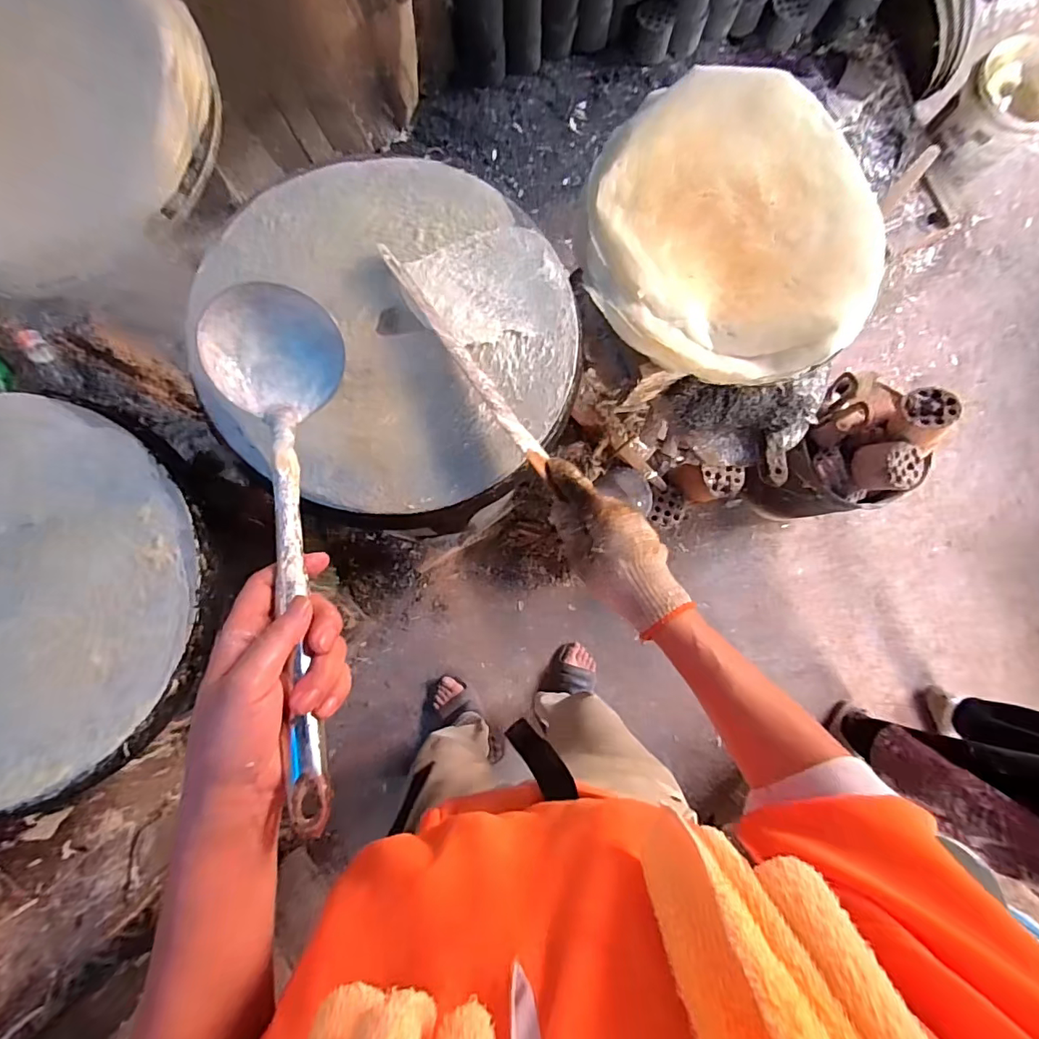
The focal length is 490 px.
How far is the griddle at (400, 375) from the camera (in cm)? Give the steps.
Edges: (186, 339), (580, 339)
Physical size: about 39.2 cm
Apparent size = 580 - 186 = 394 px
Distance from the camera = focal length * physical size / apparent size = 490 * 39.2 / 394 = 48.8 cm
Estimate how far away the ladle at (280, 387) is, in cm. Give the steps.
Edges: (218, 295), (322, 832)
Physical size: about 35.0 cm
Apparent size = sqrt((322 - 218)^2 + (832 - 295)^2) = 547 px
Distance from the camera = focal length * physical size / apparent size = 490 * 35.0 / 547 = 31.4 cm
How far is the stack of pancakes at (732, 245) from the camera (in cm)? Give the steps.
Edges: (732, 66), (732, 384)
Physical size: about 38.0 cm
Apparent size = 384 - 66 = 318 px
Distance from the camera = focal length * physical size / apparent size = 490 * 38.0 / 318 = 58.6 cm
